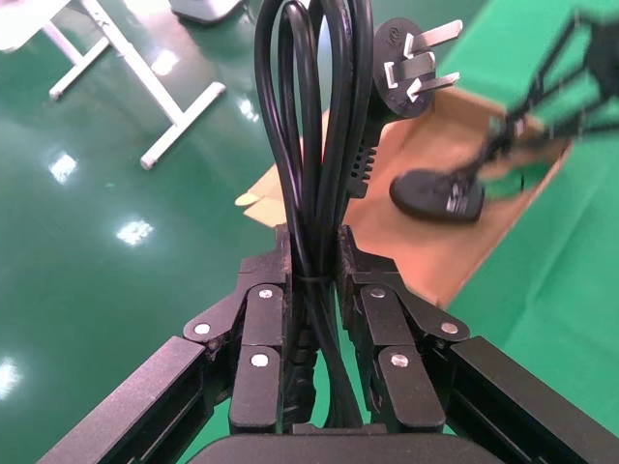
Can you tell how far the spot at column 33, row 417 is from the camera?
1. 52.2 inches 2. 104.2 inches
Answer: 1
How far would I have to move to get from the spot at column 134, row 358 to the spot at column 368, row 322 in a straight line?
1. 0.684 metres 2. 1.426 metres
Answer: 2
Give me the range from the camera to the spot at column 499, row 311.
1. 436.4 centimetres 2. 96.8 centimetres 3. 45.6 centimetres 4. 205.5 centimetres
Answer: 3
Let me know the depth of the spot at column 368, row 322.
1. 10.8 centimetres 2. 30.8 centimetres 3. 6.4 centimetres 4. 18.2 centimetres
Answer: 1
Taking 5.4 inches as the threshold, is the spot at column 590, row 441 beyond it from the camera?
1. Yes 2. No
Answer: 2
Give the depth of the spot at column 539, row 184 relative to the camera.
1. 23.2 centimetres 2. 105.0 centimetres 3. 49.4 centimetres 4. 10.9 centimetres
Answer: 3
